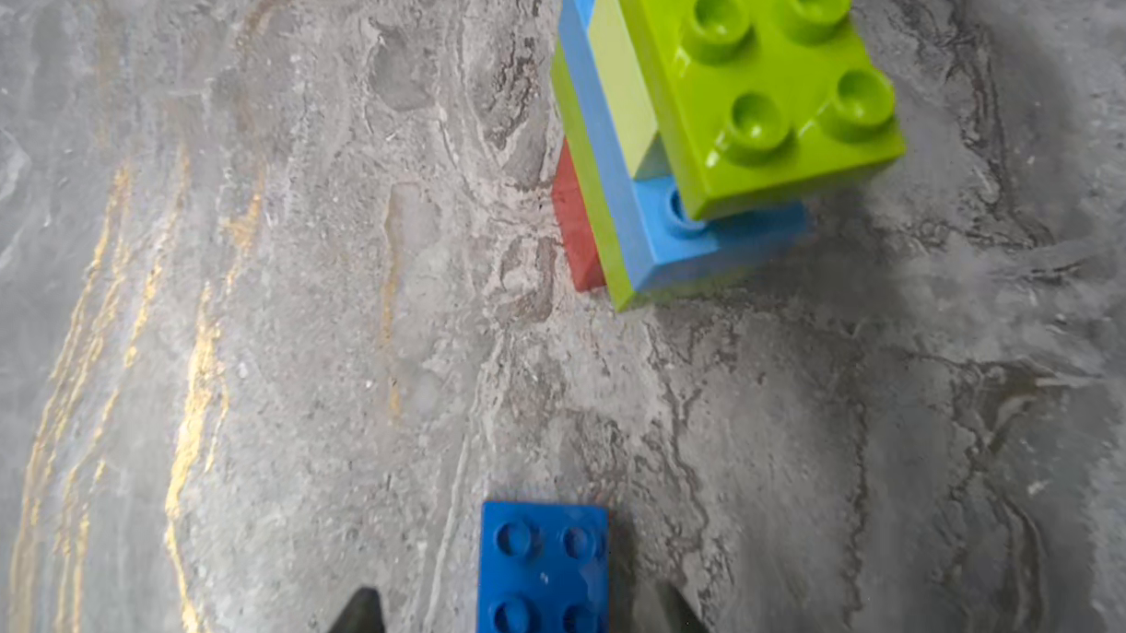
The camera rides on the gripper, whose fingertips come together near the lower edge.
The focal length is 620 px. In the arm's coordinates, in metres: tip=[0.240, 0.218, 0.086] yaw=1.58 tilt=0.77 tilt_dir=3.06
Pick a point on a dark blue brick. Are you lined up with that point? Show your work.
Dark blue brick: at (545, 543)
Where the gripper would land if it went straight down: (502, 573)
Error right in the image ≈ 0.010 m
Error up in the image ≈ 0.006 m
Image right, in the arm's axes = (cos(yaw), sin(yaw)) = (cos(1.58), sin(1.58)) = (-0.009, 1.000)
Image up, in the arm's axes = (-sin(yaw), cos(yaw)) = (-1.000, -0.009)
Move = error right * image right + error up * image up = 0.010 * (-0.009, 1.000) + 0.006 * (-1.000, -0.009) = (-0.006, 0.010) m
Goal = tip + move = (0.240, 0.218) + (-0.006, 0.010) = (0.234, 0.228) m
Length of the move = sqrt((-0.006)^2 + 0.010^2) = 0.012 m
Lined up (within 0.02 m)? 0.012 < 0.02, so yes
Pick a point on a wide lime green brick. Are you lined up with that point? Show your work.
Wide lime green brick: at (772, 97)
Where the gripper would land if it went straight down: (502, 573)
Error right in the image ≈ 0.032 m
Error up in the image ≈ 0.069 m
Image right, in the arm's axes = (cos(yaw), sin(yaw)) = (cos(1.58), sin(1.58)) = (-0.009, 1.000)
Image up, in the arm's axes = (-sin(yaw), cos(yaw)) = (-1.000, -0.009)
Move = error right * image right + error up * image up = 0.032 * (-0.009, 1.000) + 0.069 * (-1.000, -0.009) = (-0.069, 0.031) m
Goal = tip + move = (0.240, 0.218) + (-0.069, 0.031) = (0.171, 0.249) m
Length of the move = sqrt((-0.069)^2 + 0.031^2) = 0.076 m
Lined up (within 0.02 m)? 0.076 >= 0.02, so no
